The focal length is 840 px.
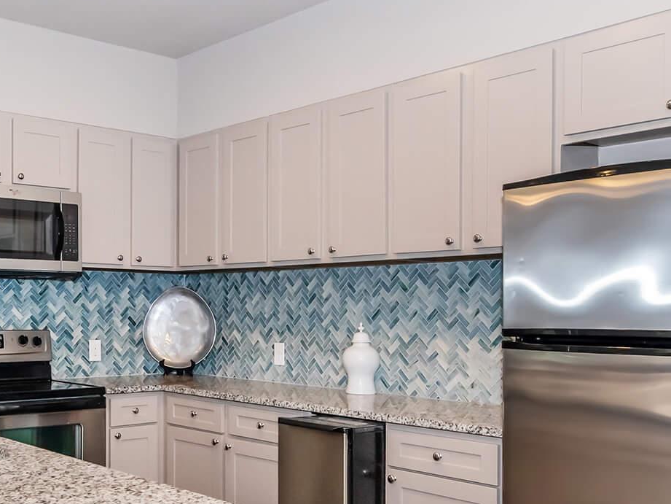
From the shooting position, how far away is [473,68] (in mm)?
3279

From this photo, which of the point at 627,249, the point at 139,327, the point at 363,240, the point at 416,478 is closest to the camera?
the point at 627,249

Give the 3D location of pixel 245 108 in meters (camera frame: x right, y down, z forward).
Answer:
(-0.46, -0.70, 4.21)

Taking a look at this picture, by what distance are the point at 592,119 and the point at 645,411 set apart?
1041 millimetres

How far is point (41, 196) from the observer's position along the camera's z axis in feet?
12.6

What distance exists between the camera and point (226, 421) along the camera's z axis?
3.67 m

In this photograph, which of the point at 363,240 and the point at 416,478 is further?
the point at 363,240

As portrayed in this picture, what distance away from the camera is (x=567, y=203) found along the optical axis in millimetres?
2525

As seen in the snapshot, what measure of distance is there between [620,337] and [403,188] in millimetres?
1245

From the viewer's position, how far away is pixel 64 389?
3725 millimetres

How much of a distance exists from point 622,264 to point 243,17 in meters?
2.34

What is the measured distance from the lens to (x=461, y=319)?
3.57 metres

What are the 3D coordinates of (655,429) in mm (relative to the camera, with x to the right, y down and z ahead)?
(818, 471, 2296)

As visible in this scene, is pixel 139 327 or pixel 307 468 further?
pixel 139 327

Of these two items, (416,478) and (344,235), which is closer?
(416,478)

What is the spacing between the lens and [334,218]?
3681 millimetres

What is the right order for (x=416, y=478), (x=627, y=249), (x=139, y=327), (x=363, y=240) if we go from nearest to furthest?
(x=627, y=249) → (x=416, y=478) → (x=363, y=240) → (x=139, y=327)

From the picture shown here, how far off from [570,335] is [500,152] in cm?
87

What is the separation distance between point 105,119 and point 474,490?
2635mm

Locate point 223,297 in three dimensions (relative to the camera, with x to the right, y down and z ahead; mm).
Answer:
(-640, 258, 4672)

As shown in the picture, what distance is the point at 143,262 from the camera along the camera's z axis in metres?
4.32

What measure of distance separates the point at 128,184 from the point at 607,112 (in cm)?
238

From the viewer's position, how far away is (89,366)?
436 centimetres
